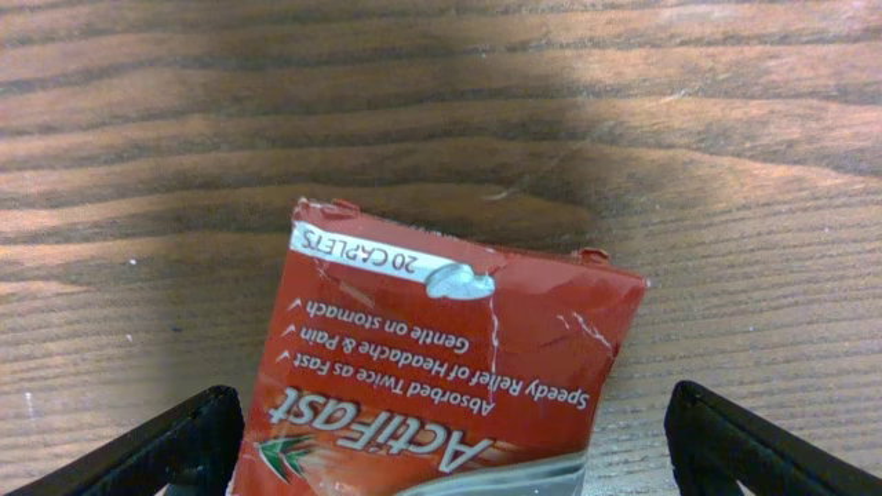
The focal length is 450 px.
How far is the red packet at (x=445, y=338) from the fingertips, broken down into sideways, up-down and forward-back (centimeters)? No need to be exact. Spell it out. zero centimetres to the right, two centimetres up, one centimetre back
